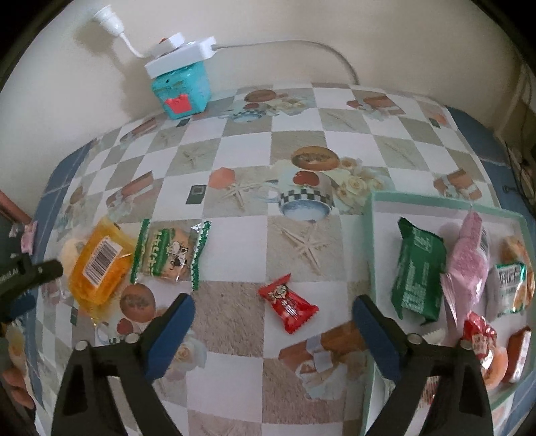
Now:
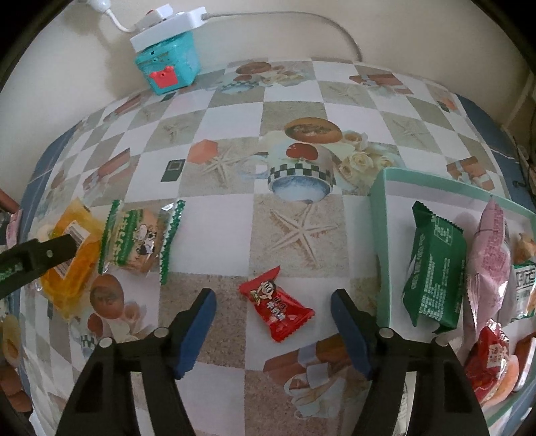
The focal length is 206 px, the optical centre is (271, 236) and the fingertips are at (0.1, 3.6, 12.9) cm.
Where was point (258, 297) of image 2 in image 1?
[275, 297]
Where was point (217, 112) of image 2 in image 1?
[231, 141]
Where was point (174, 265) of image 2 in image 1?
[203, 274]
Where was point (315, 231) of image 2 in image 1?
[318, 245]
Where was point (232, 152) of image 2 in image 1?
[247, 179]
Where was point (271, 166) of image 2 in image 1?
[281, 192]
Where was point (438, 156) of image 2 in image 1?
[425, 174]
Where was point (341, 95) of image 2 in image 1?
[339, 122]
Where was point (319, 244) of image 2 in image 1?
[321, 255]
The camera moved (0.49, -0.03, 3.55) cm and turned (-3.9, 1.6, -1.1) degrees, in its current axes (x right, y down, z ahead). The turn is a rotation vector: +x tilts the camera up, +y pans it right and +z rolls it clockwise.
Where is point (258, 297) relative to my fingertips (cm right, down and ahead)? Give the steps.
Match in image 1: (275, 297)
Lens distortion: small
Without the rotation = (275, 297) rotated by (3.9, -1.6, 1.1) degrees = (268, 282)
Parallax in y = 282 - 297 = -15 px
Pixels from centre = 282 - 236 = 46 px
Depth = (focal length · move down - pixels from centre · move ahead) / parallax = (206 · (-0.03) - 46 · 3.55) / (-15) = (-6.18 - 163.3) / (-15) = -169.48 / (-15) = 11.3 cm
Right of the camera ≈ -0.7 cm
Down from the camera ≈ 3.5 cm
Offset = (right, down, depth) - fingertips = (-0.7, 3.5, 11.3) - (0.1, 3.6, 12.9) = (-0.8, -0.1, -1.6) cm
Between the fingers? yes
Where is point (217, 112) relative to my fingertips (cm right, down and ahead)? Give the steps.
Match in image 1: (231, 141)
Lens distortion: too large to triangulate
Depth ≈ 19.4 cm
Right of the camera ≈ -6.1 cm
Down from the camera ≈ -13.8 cm
Offset = (right, down, depth) - fingertips = (-6.1, -13.8, 19.4) - (0.1, 3.6, 12.9) = (-6.2, -17.4, 6.5) cm
Between the fingers? no
